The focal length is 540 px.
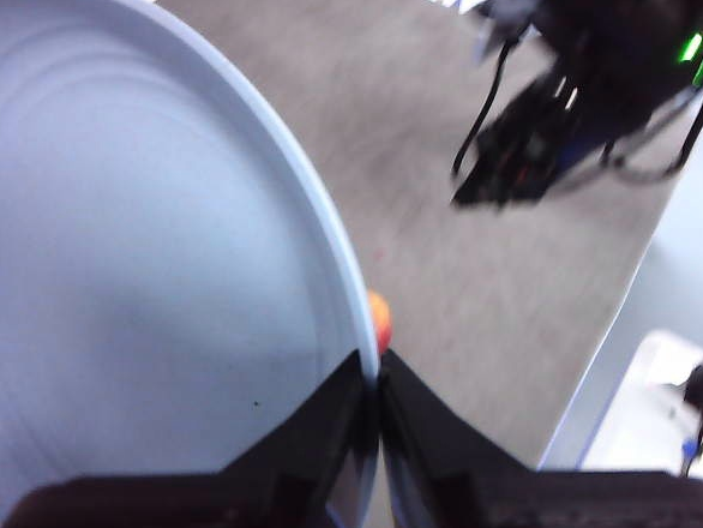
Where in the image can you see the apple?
[382, 319]

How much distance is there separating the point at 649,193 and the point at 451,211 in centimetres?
25.8

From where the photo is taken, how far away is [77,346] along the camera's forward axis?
186mm

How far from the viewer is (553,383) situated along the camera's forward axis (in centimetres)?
55.5

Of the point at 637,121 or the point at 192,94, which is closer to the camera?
the point at 192,94

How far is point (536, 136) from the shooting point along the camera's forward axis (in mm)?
322

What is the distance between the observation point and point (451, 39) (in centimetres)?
82.6

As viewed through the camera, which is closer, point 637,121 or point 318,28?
point 637,121

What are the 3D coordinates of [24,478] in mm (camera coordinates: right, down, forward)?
(-119, 78, 205)

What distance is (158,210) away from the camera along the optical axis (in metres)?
0.16

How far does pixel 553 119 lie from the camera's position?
31.0 cm

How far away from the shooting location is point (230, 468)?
0.265ft

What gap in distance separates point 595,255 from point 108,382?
1.904ft

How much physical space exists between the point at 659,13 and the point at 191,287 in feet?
0.77

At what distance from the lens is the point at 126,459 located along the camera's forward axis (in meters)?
0.19

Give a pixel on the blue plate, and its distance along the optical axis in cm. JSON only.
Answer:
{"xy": [149, 258], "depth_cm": 16.4}

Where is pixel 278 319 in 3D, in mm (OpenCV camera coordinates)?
(-20, 16, 153)

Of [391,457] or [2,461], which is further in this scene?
[2,461]

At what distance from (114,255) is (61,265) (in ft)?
0.07
